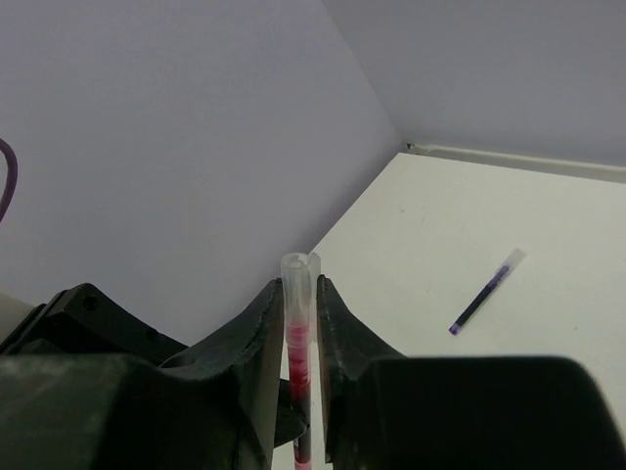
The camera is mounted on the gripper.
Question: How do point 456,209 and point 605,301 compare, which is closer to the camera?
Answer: point 605,301

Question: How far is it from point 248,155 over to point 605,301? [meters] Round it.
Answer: 0.54

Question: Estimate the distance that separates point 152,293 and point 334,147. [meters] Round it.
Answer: 0.42

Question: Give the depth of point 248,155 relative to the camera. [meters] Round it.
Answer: 0.67

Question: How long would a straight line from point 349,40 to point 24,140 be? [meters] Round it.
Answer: 0.53

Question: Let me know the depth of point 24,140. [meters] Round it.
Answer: 0.51

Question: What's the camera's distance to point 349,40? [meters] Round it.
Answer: 0.69

